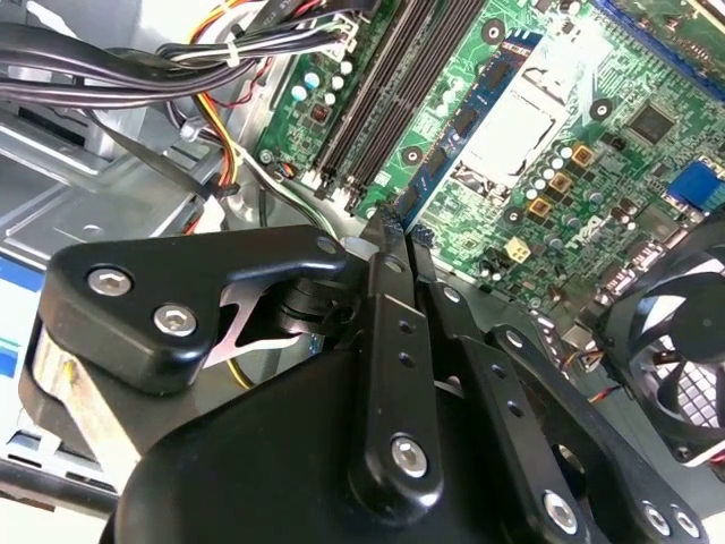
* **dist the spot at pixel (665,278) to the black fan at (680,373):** 5 centimetres
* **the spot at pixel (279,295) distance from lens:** 11 centimetres
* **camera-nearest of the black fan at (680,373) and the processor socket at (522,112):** the black fan
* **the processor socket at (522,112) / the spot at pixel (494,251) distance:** 9 centimetres
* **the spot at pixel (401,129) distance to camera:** 25 centimetres
